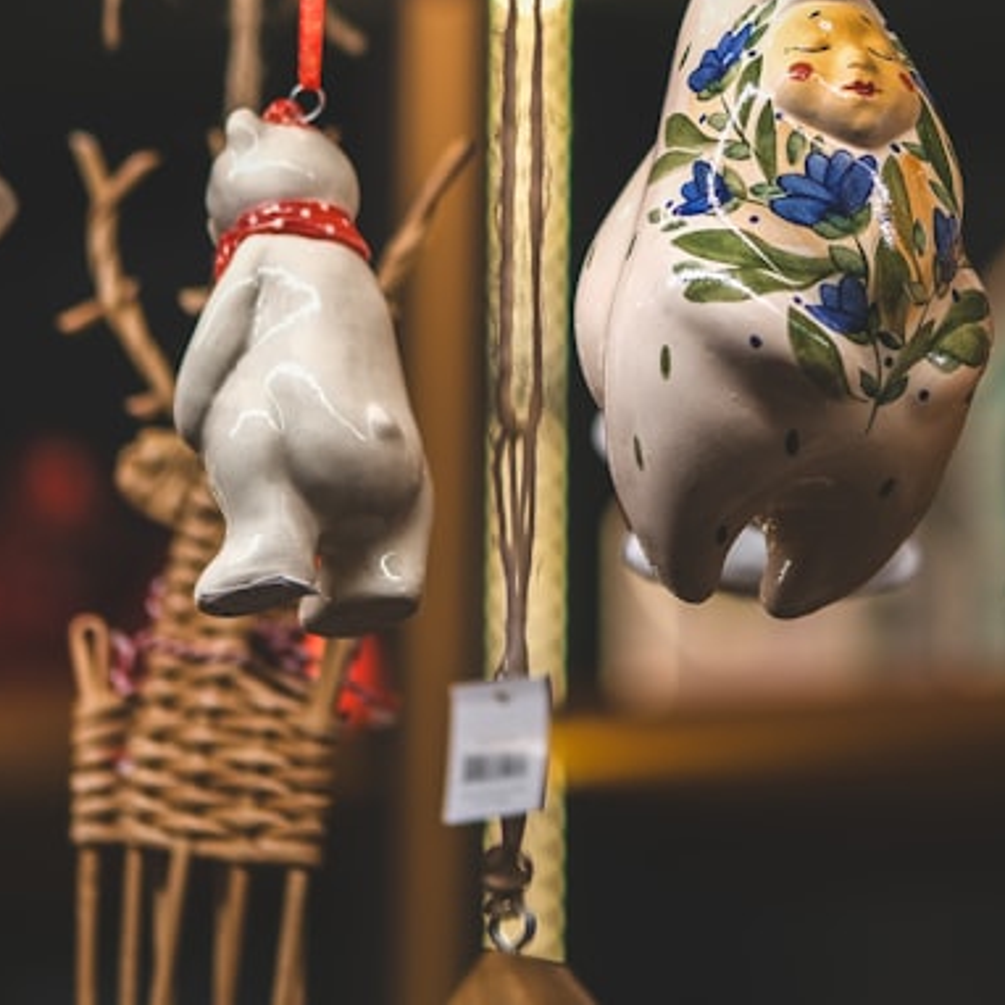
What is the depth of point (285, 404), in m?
1.016
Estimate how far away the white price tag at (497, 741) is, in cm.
106.4
